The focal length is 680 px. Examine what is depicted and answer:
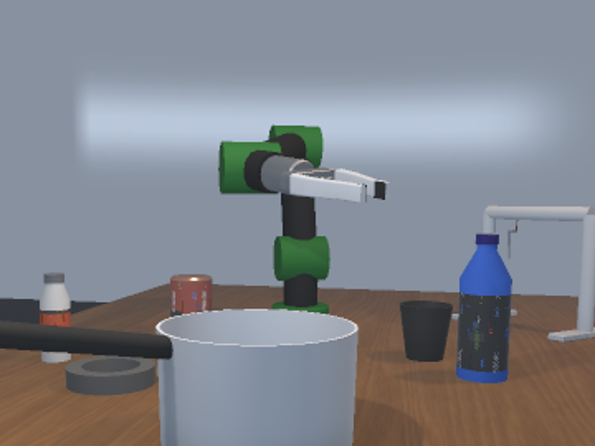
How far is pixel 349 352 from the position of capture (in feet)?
2.048

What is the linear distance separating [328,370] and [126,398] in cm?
31.5

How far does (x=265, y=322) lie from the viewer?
0.765m

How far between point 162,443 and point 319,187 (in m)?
0.435

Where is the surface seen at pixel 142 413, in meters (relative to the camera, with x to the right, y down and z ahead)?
(-0.173, 0.214, 0.737)

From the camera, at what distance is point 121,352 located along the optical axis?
0.573 m

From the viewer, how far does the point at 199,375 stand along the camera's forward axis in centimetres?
58.2

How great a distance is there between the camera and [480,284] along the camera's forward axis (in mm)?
895

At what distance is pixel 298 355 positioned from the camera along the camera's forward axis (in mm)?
578

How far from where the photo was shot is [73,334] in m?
0.547

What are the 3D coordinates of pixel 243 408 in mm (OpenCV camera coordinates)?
(-46, 160, 572)

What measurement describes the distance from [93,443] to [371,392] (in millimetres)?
355

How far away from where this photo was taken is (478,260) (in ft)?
2.985

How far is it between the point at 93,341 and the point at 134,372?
28.5 cm
